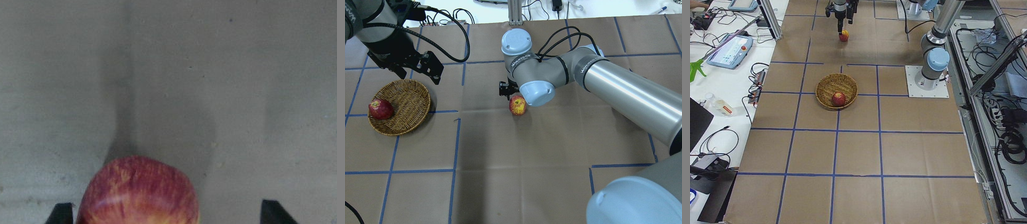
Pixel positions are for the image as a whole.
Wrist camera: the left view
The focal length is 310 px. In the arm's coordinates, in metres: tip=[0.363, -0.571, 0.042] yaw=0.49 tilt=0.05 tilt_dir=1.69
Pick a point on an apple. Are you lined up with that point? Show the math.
Apple: at (137, 204)
Going straight down, the gripper lands at: (164, 209)
Gap right in the picture ~ -0.014 m
Gap up in the picture ~ 0.012 m
Picture right, in the arm's axes = (cos(yaw), sin(yaw)) = (cos(0.49), sin(0.49)) = (0.882, 0.471)
Picture up, in the arm's axes = (-sin(yaw), cos(yaw)) = (-0.471, 0.882)
Move = gap right * picture right + gap up * picture up = -0.014 * (0.882, 0.471) + 0.012 * (-0.471, 0.882) = (-0.018, 0.004) m
New position = tip + move = (0.363, -0.571) + (-0.018, 0.004) = (0.345, -0.567) m
Distance to move = sqrt((-0.018)**2 + 0.004**2) = 0.018 m
Lined up (within 0.02 m)? 0.018 < 0.02, so yes
